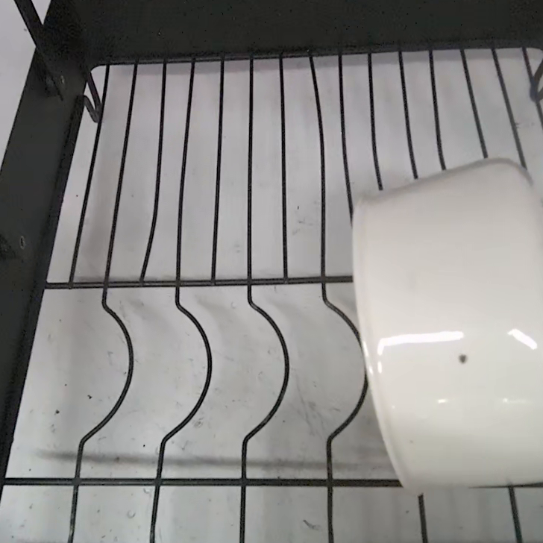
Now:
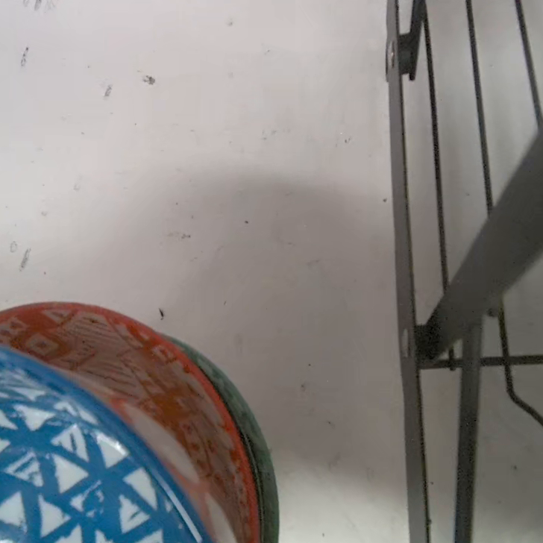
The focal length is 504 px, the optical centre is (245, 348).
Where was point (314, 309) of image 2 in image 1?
out of view
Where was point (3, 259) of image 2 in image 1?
out of view
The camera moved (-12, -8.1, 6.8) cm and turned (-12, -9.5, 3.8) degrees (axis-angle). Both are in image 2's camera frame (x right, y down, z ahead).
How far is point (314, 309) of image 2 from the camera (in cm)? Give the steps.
Same point in image 1: out of view, so can't triangulate
Depth by eye ≈ 21.8 cm
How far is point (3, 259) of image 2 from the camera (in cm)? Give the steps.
Same point in image 1: out of view, so can't triangulate
Depth by eye ≈ 26.4 cm
